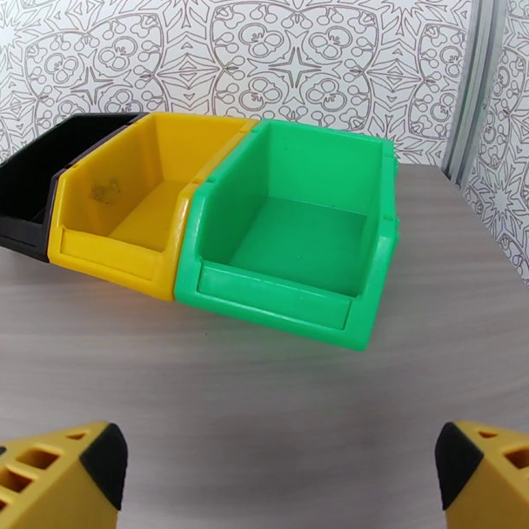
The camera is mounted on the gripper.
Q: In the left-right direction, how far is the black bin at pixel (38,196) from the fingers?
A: left: 25.5 centimetres
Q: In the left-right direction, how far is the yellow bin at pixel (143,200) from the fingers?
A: left: 14.5 centimetres
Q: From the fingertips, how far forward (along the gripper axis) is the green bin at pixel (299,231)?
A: approx. 23.9 centimetres
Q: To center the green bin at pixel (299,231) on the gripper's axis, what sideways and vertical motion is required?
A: right: 0.8 centimetres, then down: 3.3 centimetres
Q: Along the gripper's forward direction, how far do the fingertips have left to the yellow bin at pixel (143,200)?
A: approx. 27.5 centimetres
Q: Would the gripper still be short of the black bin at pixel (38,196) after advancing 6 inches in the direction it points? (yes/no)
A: yes
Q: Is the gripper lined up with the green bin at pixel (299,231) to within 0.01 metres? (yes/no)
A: no
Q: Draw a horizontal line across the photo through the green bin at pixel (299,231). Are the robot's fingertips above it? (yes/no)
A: no
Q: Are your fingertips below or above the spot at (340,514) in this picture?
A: above
